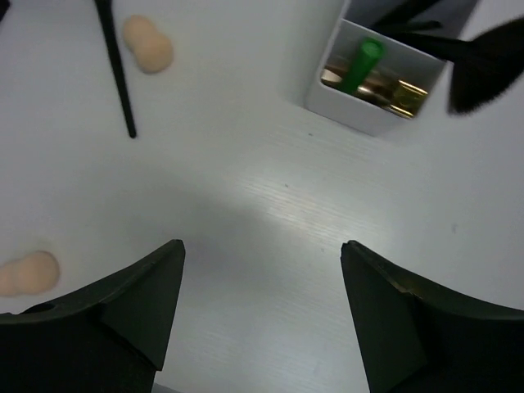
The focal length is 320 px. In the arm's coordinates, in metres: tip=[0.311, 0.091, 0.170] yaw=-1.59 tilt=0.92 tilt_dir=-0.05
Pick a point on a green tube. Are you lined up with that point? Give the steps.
Green tube: at (372, 51)
Going straight down, the gripper lands at: (256, 232)
Gap right in the image ≈ 0.092 m
Gap up in the image ≈ 0.148 m
Image right, in the arm's axes = (cos(yaw), sin(yaw)) = (cos(-1.59), sin(-1.59)) = (-0.019, -1.000)
Image up, in the arm's axes = (-sin(yaw), cos(yaw)) = (1.000, -0.019)
Move = gap right × image right + gap up × image up = 0.092 × (-0.019, -1.000) + 0.148 × (1.000, -0.019) = (0.146, -0.095) m
Goal = tip + move = (0.311, 0.091) + (0.146, -0.095) = (0.457, -0.004) m
Length of the move = √(0.146² + (-0.095)²) = 0.174 m
Lined up (within 0.02 m)? 0.174 ≥ 0.02, so no
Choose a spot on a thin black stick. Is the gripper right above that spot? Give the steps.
Thin black stick: at (108, 24)
Going straight down, the gripper lands at: (256, 232)
Gap right in the image ≈ -0.150 m
Gap up in the image ≈ 0.213 m
Image right, in the arm's axes = (cos(yaw), sin(yaw)) = (cos(-1.59), sin(-1.59)) = (-0.019, -1.000)
Image up, in the arm's axes = (-sin(yaw), cos(yaw)) = (1.000, -0.019)
Move = gap right × image right + gap up × image up = -0.150 × (-0.019, -1.000) + 0.213 × (1.000, -0.019) = (0.216, 0.146) m
Goal = tip + move = (0.311, 0.091) + (0.216, 0.146) = (0.527, 0.237) m
Length of the move = √(0.216² + 0.146²) = 0.261 m
Lined up (within 0.02 m)? 0.261 ≥ 0.02, so no
